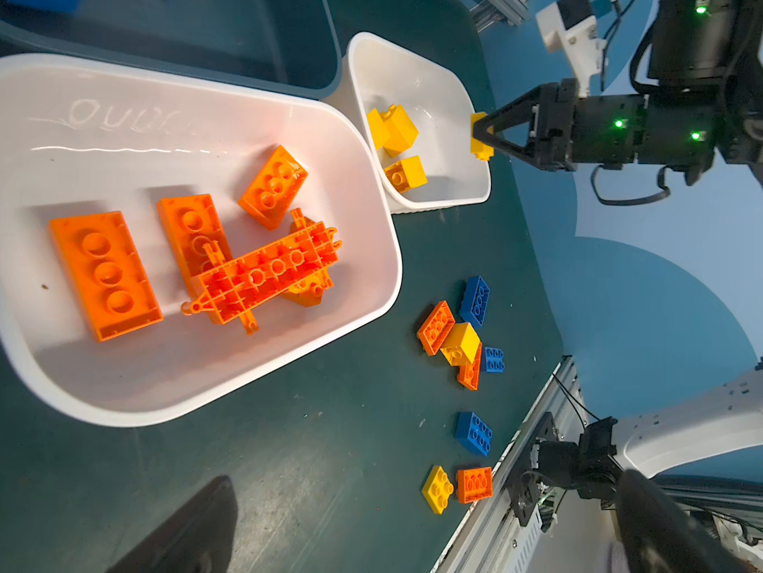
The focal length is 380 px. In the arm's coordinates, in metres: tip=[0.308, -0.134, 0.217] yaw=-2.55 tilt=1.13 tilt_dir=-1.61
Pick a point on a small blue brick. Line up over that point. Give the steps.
Small blue brick: at (473, 432)
Going straight down, the gripper lands at: (137, 454)
Error right in the picture ≈ 0.339 m
Error up in the picture ≈ 0.002 m
Picture right, in the arm's axes = (cos(yaw), sin(yaw)) = (cos(-2.55), sin(-2.55)) = (-0.830, -0.558)
Picture up, in the arm's axes = (-sin(yaw), cos(yaw)) = (0.558, -0.830)
Move = error right × picture right + error up × picture up = 0.339 × (-0.830, -0.558) + 0.002 × (0.558, -0.830) = (-0.280, -0.191) m
Goal = tip + move = (0.308, -0.134) + (-0.280, -0.191) = (0.028, -0.325) m
Distance to move = √((-0.280)² + (-0.191)²) = 0.339 m
Already lined up (within 0.02 m)? 0.339 ≥ 0.02, so no
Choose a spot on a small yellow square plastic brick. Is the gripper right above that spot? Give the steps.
Small yellow square plastic brick: at (461, 346)
Going straight down, the gripper lands at: (137, 454)
Error right in the picture ≈ 0.303 m
Error up in the picture ≈ 0.093 m
Picture right, in the arm's axes = (cos(yaw), sin(yaw)) = (cos(-2.55), sin(-2.55)) = (-0.830, -0.558)
Picture up, in the arm's axes = (-sin(yaw), cos(yaw)) = (0.558, -0.830)
Move = error right × picture right + error up × picture up = 0.303 × (-0.830, -0.558) + 0.093 × (0.558, -0.830) = (-0.200, -0.246) m
Goal = tip + move = (0.308, -0.134) + (-0.200, -0.246) = (0.108, -0.380) m
Distance to move = √((-0.200)² + (-0.246)²) = 0.317 m
Lined up (within 0.02 m)? 0.317 ≥ 0.02, so no
